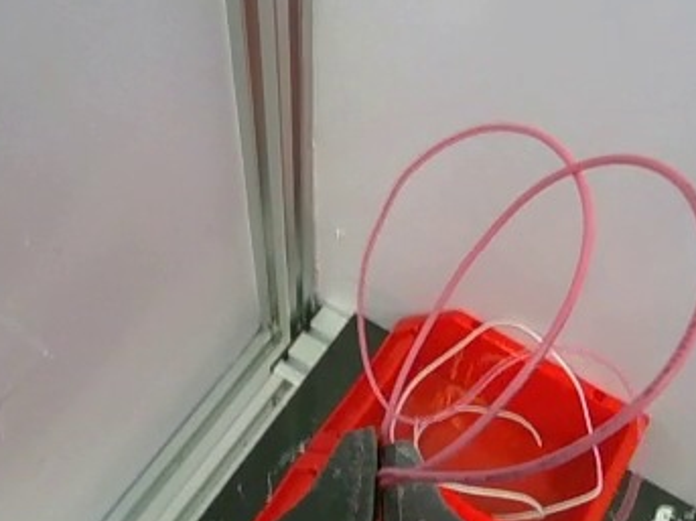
What's the camera's distance to the spot at pixel column 684, row 519? Answer in a sentence.
The depth of the spot at pixel column 684, row 519 is 516 millimetres.

In the actual world, the spot at pixel column 524, row 481 is how far from the spot at pixel column 684, row 519? Answer in a sentence.
The estimated distance from the spot at pixel column 684, row 519 to the spot at pixel column 524, row 481 is 128 millimetres.

What distance is the spot at pixel column 74, row 477 from the camera at? Answer in a sentence.
The range from the camera to the spot at pixel column 74, row 477 is 476 millimetres.

